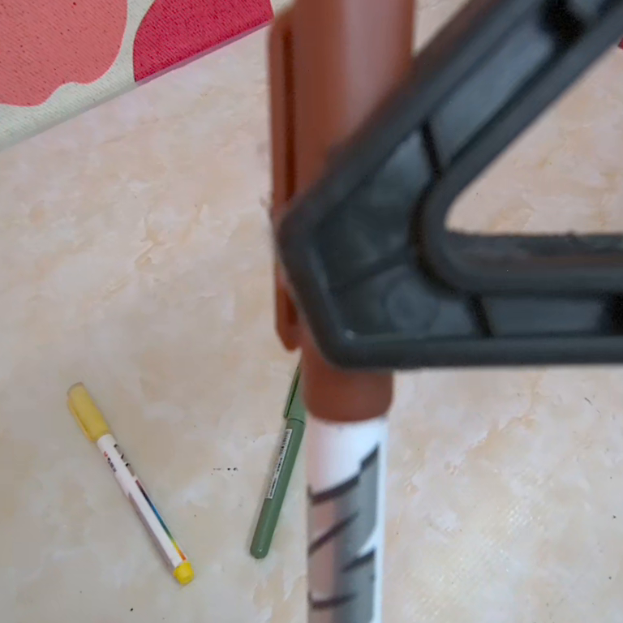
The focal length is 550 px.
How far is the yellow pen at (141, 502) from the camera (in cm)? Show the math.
Real span ≈ 14.0 cm
Edge pixels: (71, 388), (190, 580)
Span in pixels = √((190 − 71)² + (580 − 388)²) = 226 px
Distance = focal length × real span ÷ span in pixels = 550 × 14.0 ÷ 226 = 34.1 cm
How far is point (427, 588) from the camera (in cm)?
30.2
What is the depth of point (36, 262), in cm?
41.1
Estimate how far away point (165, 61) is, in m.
0.57
